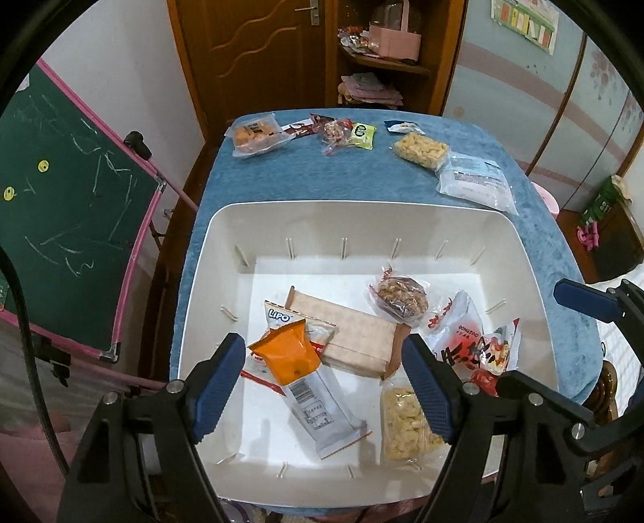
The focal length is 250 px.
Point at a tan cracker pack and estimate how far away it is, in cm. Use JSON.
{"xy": [350, 336], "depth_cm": 23.1}
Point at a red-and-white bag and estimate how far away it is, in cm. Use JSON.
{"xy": [467, 342], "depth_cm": 18.9}
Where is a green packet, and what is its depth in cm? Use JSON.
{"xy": [362, 135], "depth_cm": 39.9}
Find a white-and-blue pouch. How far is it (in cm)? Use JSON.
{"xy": [475, 183], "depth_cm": 32.3}
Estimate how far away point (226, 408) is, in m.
0.20
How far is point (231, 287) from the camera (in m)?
0.25
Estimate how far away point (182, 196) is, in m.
0.67
